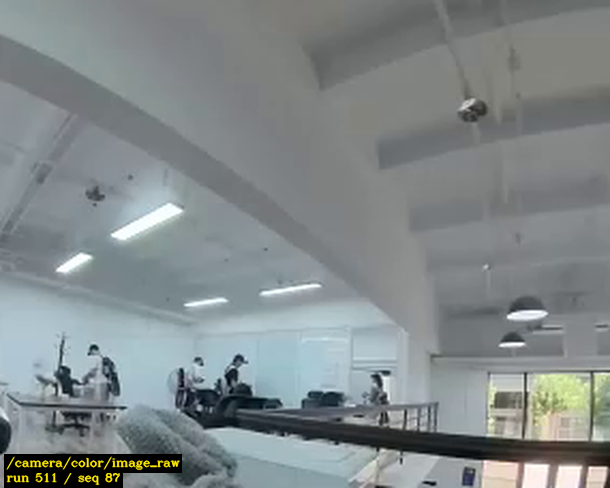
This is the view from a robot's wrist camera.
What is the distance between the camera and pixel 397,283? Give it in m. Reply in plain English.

Roughly 4.17 meters.

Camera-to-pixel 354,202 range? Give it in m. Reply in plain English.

3.17 meters, roughly.

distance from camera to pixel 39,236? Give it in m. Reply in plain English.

Roughly 4.69 meters.

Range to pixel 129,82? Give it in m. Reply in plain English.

The depth is 1.21 meters.

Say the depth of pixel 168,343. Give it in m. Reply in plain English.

Its depth is about 5.70 meters.

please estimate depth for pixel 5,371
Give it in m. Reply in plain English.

Somewhere near 3.55 meters.

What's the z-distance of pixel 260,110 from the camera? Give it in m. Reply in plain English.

Close to 2.02 meters.

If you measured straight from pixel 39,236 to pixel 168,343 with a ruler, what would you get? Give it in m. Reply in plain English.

Best guess: 3.24 meters.

